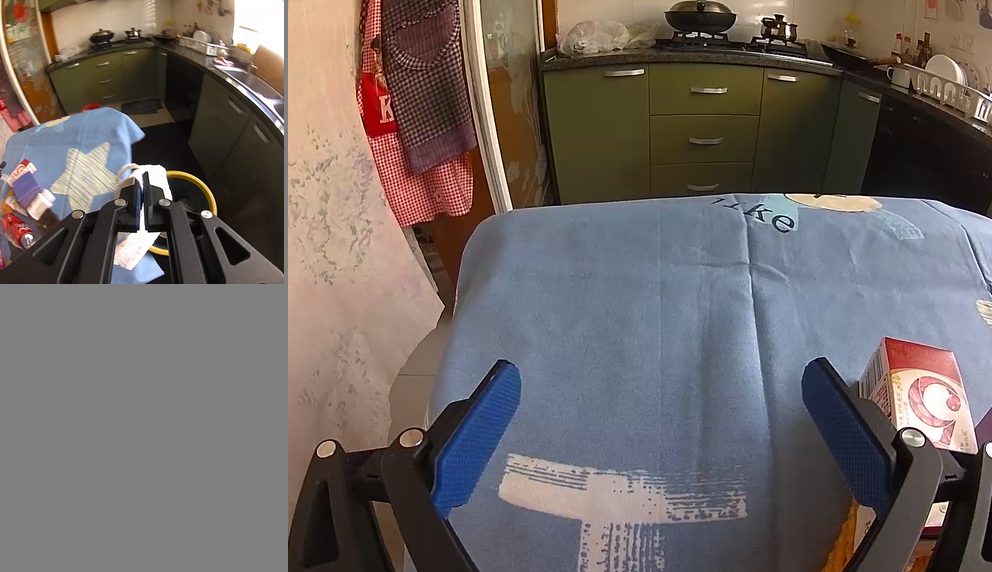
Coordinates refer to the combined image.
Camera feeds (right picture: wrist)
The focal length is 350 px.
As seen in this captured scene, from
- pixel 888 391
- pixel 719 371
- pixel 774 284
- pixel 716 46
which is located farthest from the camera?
pixel 716 46

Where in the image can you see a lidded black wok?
(701, 15)

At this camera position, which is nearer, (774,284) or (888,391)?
(888,391)

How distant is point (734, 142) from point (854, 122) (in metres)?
0.535

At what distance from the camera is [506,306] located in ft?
0.727

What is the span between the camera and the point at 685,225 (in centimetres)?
27.0

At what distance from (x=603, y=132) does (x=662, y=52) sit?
39.4cm

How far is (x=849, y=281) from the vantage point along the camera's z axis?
0.228 metres

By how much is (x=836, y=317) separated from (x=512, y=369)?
0.201 m

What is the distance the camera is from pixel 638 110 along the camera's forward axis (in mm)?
1210

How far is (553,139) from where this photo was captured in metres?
1.251

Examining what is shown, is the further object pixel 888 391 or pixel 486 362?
pixel 486 362

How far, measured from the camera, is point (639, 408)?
173 mm

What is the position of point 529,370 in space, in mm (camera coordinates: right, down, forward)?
(-64, 49, 190)

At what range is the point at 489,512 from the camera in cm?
13.0

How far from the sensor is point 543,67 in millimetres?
1051

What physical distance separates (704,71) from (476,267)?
1232 mm

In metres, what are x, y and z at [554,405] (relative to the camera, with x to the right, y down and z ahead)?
(-0.046, 0.064, 0.174)
